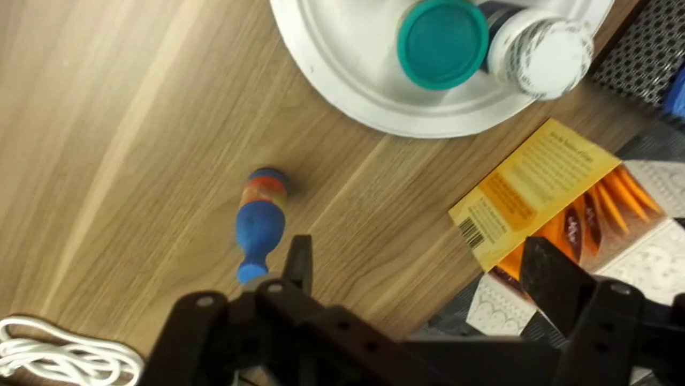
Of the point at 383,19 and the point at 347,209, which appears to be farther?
the point at 347,209

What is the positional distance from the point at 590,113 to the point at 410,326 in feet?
0.86

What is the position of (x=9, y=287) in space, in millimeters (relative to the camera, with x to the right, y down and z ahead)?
(-299, 82, 351)

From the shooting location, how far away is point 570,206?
272 mm

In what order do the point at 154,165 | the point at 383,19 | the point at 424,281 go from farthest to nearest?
the point at 424,281
the point at 154,165
the point at 383,19

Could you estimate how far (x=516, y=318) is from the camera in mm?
299

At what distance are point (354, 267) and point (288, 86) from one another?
17.9 cm

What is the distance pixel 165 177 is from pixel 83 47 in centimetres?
10.2

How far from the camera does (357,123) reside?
0.978 feet

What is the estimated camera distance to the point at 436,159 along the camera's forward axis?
319 millimetres

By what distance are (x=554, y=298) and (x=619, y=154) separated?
0.26 m

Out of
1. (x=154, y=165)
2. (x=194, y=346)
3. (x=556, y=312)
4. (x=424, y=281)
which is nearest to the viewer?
(x=194, y=346)

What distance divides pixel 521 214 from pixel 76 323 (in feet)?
1.35

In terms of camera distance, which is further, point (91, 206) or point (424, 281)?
point (424, 281)

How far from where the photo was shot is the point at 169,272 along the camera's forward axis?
1.170 ft

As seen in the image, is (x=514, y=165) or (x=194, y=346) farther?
(x=514, y=165)

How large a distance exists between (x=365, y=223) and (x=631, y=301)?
24.4cm

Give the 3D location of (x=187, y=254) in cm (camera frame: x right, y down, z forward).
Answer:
(-13.9, 5.2, 34.8)

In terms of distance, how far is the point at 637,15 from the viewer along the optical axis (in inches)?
10.39

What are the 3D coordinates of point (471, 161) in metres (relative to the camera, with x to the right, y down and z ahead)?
(0.104, -0.028, 0.323)

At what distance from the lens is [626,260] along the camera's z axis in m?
0.28

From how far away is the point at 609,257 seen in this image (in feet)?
0.92

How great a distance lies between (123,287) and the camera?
361 millimetres
